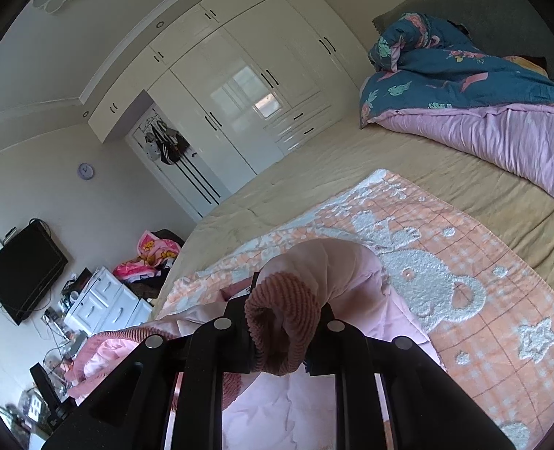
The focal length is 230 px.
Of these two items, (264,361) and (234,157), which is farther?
(234,157)

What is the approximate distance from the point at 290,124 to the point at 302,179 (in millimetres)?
1644

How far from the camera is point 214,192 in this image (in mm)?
3264

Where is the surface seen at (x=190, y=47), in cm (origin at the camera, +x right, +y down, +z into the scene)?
(-99.3, -203.1, 182.7)

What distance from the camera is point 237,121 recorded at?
2324 millimetres

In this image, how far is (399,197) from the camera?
0.477 meters

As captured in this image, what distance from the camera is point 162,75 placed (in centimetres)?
196.1

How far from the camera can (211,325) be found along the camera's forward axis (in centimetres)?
7.8

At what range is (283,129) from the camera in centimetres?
238.6

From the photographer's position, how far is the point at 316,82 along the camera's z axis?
2.117 meters

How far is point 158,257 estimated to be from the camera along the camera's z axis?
205.3cm

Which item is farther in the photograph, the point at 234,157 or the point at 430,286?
the point at 234,157

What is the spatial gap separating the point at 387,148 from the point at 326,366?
830 millimetres

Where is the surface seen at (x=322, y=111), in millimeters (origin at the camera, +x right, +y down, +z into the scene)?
(516, -1292, 2283)

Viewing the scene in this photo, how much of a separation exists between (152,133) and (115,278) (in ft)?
7.496

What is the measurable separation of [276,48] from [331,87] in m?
0.766

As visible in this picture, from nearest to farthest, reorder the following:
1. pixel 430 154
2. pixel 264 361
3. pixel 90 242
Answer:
pixel 264 361 → pixel 430 154 → pixel 90 242

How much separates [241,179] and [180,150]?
108.9 centimetres

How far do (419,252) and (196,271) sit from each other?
785mm

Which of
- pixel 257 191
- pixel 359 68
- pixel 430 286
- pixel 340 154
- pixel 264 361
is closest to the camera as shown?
pixel 264 361

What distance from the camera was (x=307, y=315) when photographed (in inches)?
2.93

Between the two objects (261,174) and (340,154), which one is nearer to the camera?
(340,154)

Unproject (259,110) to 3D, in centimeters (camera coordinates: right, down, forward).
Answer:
(-19.8, -127.7, 227.2)
